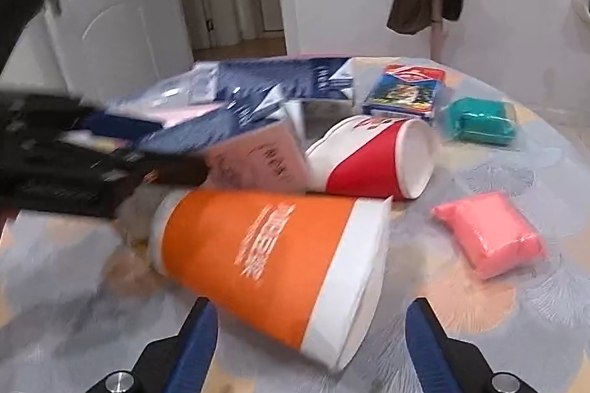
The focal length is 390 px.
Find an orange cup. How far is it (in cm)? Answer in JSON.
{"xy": [278, 270], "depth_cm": 16.1}
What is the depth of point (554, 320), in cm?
16.9
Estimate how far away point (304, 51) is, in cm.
180.5
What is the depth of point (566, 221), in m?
0.21
